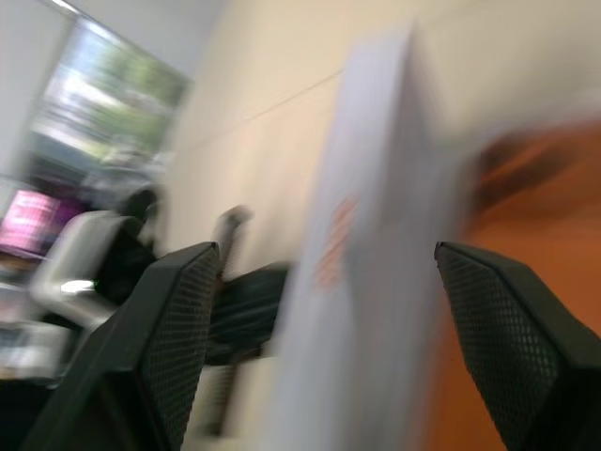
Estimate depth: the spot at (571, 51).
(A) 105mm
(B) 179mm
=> (B)
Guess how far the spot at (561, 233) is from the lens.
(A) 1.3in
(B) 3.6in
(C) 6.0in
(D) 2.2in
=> (C)
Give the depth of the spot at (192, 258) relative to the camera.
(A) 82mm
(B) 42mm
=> (A)
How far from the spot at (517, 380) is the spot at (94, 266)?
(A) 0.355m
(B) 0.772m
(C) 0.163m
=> (C)
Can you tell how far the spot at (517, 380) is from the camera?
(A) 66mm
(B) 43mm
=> (A)
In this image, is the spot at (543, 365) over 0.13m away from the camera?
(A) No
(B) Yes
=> (A)
